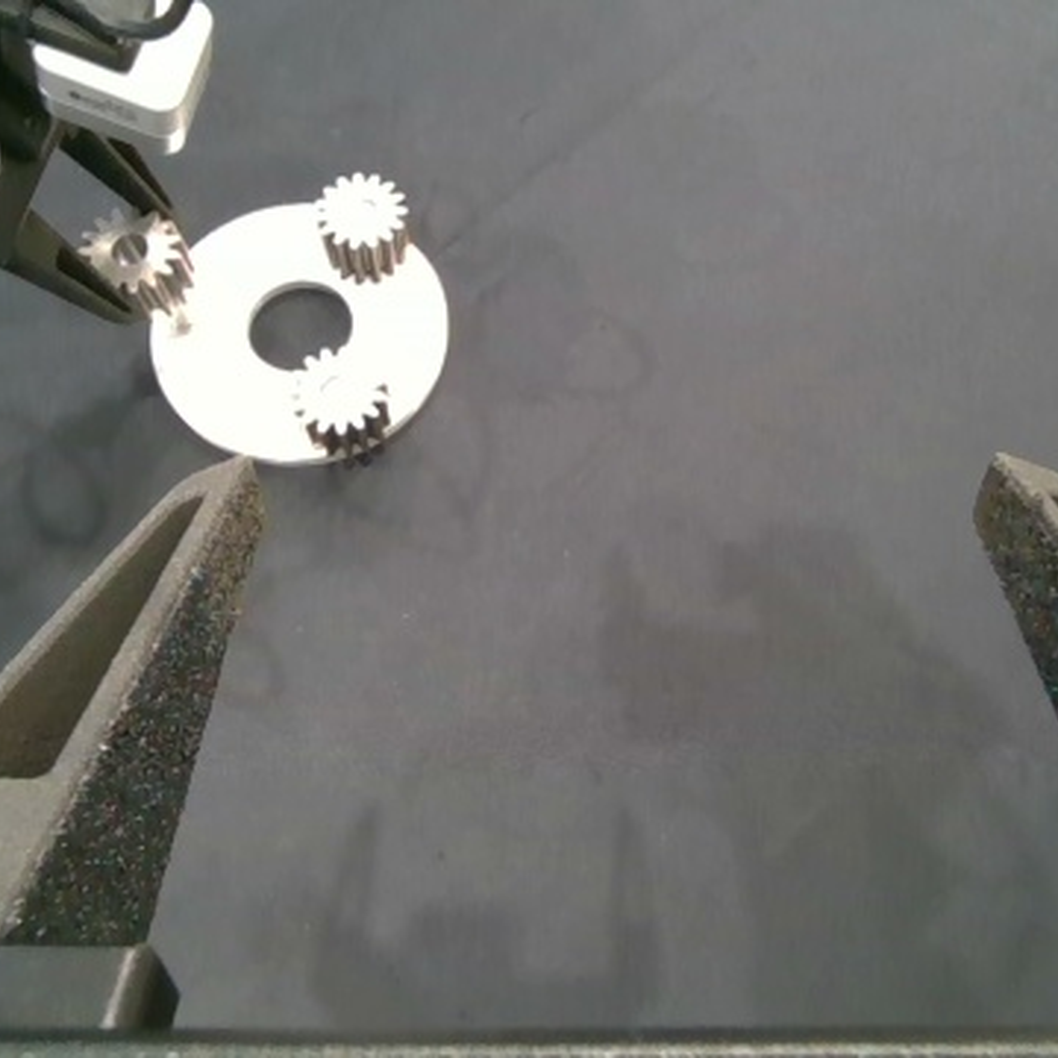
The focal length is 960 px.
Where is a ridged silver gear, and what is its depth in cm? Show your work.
Location: (148, 274)
Endpoints: (121, 289), (172, 221)
Size in pixels = sqrt((172 - 121)^2 + (289 - 221)^2) = 85 px
Actual size ≈ 3.6 cm
Depth = focal length * actual size / size in pixels = 960 * 3.6 / 85 = 40.7 cm
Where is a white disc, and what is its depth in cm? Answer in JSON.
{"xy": [260, 260], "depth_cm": 45.9}
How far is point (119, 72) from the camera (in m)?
0.285
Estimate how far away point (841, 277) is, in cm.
47.8
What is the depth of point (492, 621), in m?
0.410
